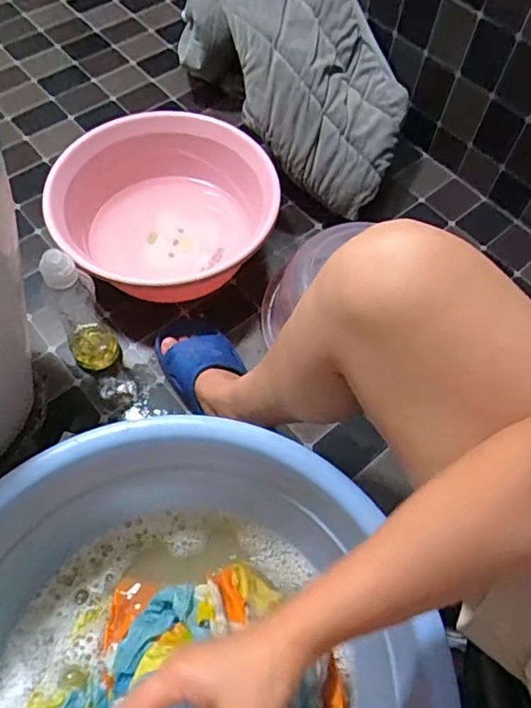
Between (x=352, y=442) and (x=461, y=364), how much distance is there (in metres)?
0.40

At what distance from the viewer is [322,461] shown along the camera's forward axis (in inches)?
22.10

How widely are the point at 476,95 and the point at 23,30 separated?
0.98 metres

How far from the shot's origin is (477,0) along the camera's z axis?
0.96 meters

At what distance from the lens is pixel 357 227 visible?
2.782 feet

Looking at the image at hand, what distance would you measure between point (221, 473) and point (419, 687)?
0.943ft

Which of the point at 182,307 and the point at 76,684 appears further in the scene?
the point at 182,307

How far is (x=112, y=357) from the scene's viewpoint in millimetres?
848

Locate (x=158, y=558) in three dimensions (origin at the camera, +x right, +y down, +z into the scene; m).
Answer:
(-0.130, 0.250, 0.666)

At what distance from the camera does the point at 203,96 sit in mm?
1184

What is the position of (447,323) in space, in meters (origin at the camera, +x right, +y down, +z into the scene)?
(0.124, -0.021, 0.371)

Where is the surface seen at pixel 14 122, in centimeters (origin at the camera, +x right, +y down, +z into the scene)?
(-50.5, -46.5, 109.4)

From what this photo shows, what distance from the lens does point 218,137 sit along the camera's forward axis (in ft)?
3.02

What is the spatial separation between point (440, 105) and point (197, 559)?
90.3 centimetres

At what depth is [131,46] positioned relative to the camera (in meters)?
1.27

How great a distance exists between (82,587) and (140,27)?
4.045ft

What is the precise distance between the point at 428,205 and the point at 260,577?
0.76 metres

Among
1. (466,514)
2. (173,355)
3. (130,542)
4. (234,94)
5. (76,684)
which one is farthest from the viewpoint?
(234,94)

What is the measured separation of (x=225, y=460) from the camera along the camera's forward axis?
0.61 meters

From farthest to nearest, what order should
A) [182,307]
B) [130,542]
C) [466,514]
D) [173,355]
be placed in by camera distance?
[182,307] > [173,355] > [130,542] > [466,514]

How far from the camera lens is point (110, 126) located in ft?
3.07

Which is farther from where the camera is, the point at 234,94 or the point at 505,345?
the point at 234,94

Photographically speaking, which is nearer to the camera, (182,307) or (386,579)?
(386,579)
